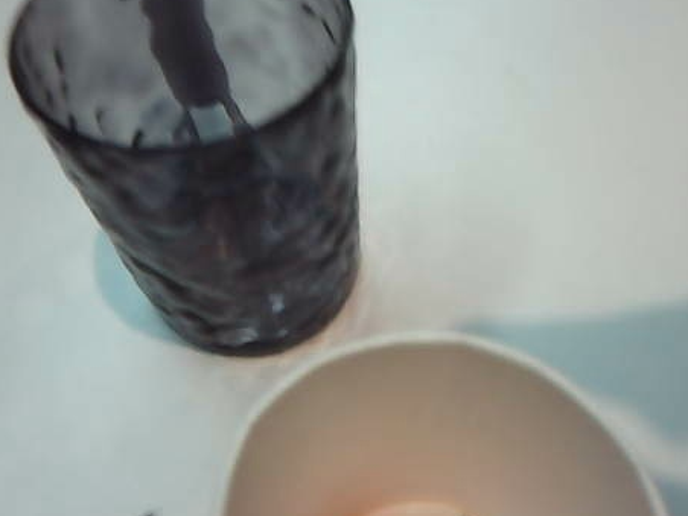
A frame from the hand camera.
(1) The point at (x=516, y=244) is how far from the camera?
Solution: 23.9 cm
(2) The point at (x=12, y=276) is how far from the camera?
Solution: 24.1 cm
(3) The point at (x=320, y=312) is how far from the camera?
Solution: 21.6 cm
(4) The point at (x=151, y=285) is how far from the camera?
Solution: 19.4 cm
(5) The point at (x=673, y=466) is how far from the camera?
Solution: 19.6 cm
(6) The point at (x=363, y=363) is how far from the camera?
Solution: 12.9 cm
